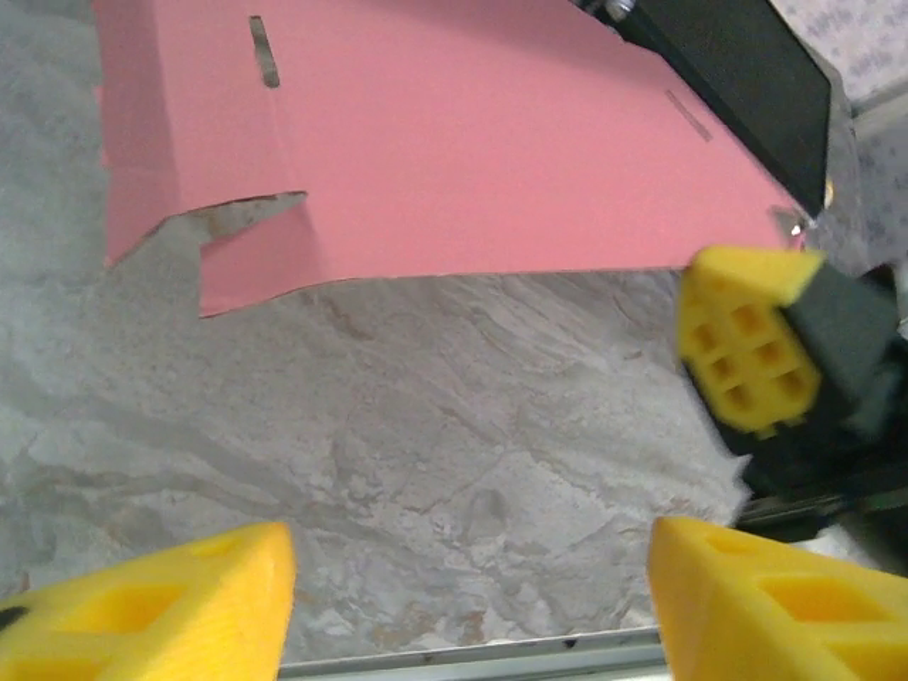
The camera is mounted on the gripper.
Going 200mm along the direction the fingers point: short of the paper box near [426, 142] still?
=> No
The paper box near [426, 142] is the target. How far do I shift sideways and vertically to align? Report lengths in mm.
=> left by 14, up by 53
